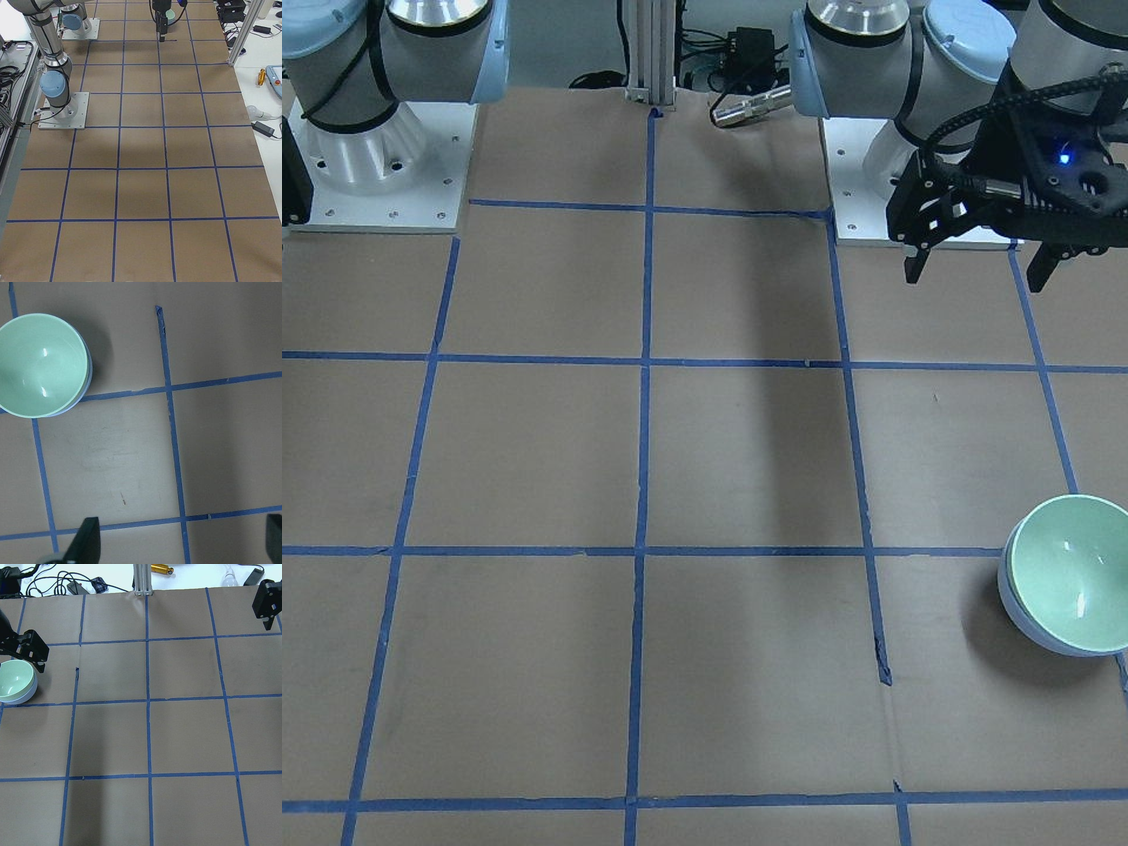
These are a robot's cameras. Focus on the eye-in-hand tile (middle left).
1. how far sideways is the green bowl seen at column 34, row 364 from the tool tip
left by 22.0 centimeters
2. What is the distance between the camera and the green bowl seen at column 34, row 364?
about 44.7 centimeters
